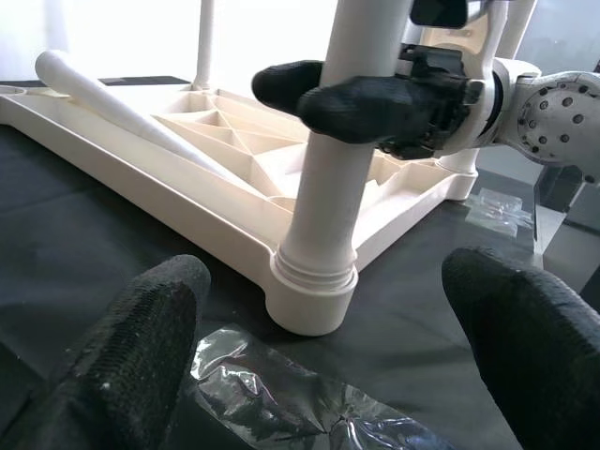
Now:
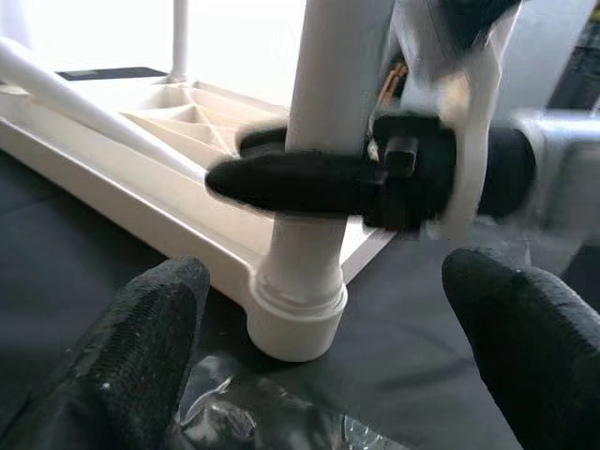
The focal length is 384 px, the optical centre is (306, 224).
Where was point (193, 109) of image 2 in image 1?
[216, 114]
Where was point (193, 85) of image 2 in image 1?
[215, 93]
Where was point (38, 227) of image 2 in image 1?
[75, 212]
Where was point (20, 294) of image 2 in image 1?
[59, 267]
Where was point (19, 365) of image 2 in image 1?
[59, 323]
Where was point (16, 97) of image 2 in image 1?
[56, 98]
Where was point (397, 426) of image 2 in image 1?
[394, 396]
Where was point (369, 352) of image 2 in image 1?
[372, 333]
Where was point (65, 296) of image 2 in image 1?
[98, 270]
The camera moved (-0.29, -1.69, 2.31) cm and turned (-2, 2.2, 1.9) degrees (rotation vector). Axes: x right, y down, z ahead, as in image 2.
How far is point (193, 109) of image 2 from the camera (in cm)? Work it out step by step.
In image 1: (216, 114)
Lens distortion: small
With the camera's turn undone = (216, 114) rotated by (2, -2.2, -1.9) degrees = (195, 102)
Disparity in y = 102 − 109 = -7 px, too small to triangulate
Depth by eye ≈ 51.7 cm
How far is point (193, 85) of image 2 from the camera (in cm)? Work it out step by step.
In image 1: (215, 93)
Lens distortion: small
With the camera's turn undone = (215, 93) rotated by (2, -2.2, -1.9) degrees = (193, 80)
Disparity in y = 80 − 85 = -5 px, too small to triangulate
Depth by eye ≈ 62.2 cm
